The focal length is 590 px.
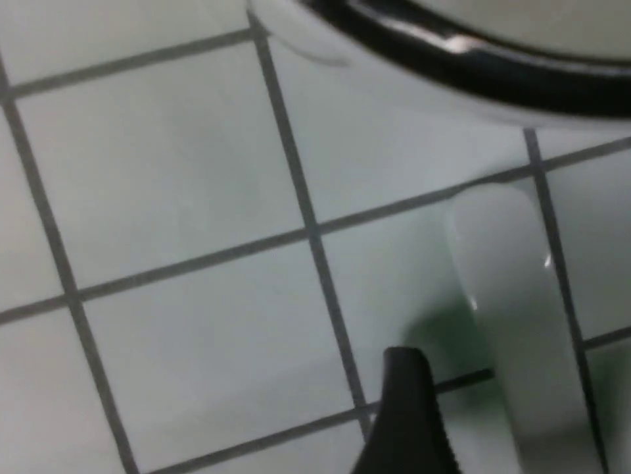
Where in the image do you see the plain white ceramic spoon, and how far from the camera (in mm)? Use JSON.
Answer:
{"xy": [511, 295], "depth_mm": 117}

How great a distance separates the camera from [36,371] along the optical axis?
10.8 cm

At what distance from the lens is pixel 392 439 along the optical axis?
8.6 cm

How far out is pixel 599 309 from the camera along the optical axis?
4.72 inches

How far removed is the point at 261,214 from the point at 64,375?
47mm

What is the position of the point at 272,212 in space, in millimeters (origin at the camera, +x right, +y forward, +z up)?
(-8, 111, 5)

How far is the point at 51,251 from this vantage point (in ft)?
0.351

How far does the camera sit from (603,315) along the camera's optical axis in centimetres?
12.0

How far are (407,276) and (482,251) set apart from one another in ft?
0.051

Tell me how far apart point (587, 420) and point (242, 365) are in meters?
0.072

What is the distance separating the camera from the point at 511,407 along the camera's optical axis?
0.120 metres

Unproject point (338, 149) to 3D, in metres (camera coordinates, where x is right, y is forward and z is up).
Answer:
(0.004, 0.111, 0.016)

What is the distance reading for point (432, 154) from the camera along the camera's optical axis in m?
0.113

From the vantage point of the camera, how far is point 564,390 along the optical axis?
0.120 metres
